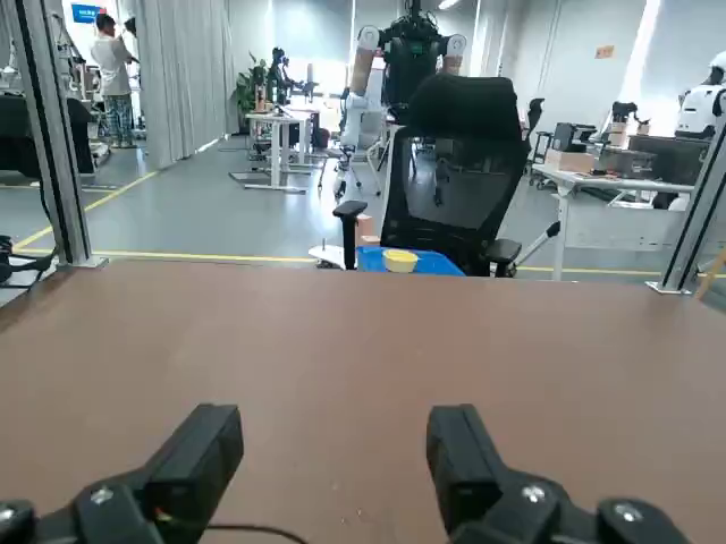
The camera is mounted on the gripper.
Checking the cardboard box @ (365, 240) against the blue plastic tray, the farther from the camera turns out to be the cardboard box.
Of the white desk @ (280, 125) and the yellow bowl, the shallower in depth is the yellow bowl.
